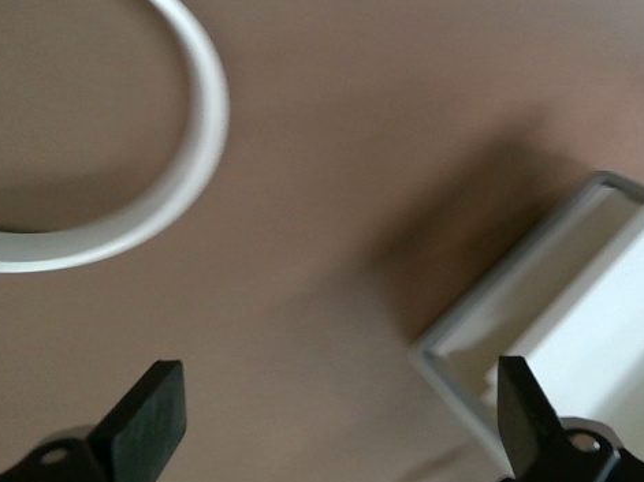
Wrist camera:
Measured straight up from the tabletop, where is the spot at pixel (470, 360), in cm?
3.7
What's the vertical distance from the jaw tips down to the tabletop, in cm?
18.4
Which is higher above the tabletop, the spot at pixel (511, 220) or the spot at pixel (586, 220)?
spot at pixel (586, 220)
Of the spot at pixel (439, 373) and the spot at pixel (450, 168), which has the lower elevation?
spot at pixel (450, 168)
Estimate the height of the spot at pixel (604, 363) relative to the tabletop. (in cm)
14.1
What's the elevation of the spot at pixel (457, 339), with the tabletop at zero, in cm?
2.4
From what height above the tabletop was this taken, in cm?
28.4
